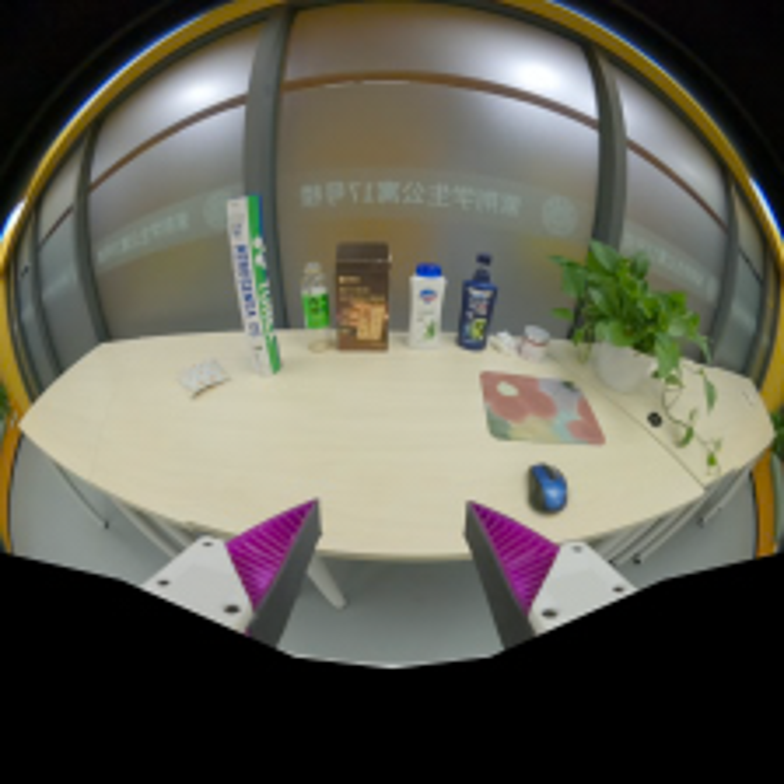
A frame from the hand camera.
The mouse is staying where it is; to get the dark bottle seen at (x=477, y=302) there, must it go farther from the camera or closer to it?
closer

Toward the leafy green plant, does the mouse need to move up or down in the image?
up

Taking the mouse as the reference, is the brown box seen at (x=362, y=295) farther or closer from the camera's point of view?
farther

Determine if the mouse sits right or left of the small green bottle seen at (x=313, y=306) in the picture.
right

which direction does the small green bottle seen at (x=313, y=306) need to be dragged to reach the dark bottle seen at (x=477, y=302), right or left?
right

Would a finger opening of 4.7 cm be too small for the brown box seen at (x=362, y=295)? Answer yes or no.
yes

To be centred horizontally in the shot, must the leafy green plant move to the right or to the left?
left

